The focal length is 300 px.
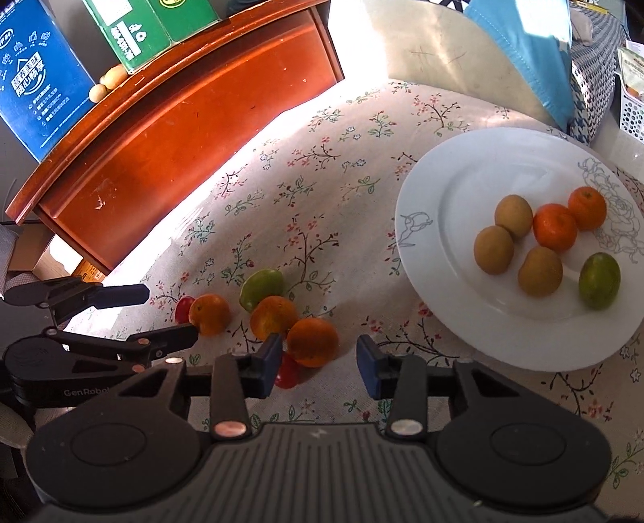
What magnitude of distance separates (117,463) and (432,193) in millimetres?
225

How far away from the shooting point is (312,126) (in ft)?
1.080

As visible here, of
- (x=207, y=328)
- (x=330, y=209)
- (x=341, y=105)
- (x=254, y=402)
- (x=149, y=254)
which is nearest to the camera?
(x=254, y=402)

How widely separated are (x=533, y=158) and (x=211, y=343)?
0.300 meters

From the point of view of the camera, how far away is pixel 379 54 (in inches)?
12.47

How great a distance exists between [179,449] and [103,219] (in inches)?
14.22

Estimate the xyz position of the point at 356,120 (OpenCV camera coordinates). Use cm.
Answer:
(4.4, -17.0, 30.7)

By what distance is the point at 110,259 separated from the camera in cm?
33.2

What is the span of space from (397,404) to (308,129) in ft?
1.089

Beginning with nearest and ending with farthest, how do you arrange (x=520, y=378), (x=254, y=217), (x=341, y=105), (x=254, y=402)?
(x=520, y=378) < (x=254, y=402) < (x=254, y=217) < (x=341, y=105)

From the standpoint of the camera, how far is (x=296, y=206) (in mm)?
266

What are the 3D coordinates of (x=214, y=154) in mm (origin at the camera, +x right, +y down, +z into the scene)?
(-133, -149, 352)

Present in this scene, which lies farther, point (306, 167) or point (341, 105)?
point (341, 105)

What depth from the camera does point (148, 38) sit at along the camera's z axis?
0.664 feet

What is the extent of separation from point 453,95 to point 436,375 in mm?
310

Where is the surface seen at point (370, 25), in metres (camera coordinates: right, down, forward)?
(0.067, -0.310, 0.282)

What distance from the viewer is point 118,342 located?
14.4cm

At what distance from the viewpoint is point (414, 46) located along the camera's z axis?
263 millimetres

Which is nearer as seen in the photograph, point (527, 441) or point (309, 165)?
point (527, 441)

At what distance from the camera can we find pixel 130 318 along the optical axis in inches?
10.40

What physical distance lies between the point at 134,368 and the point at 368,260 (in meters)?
0.164

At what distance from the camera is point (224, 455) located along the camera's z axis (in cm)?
4.7

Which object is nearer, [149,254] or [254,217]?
[254,217]
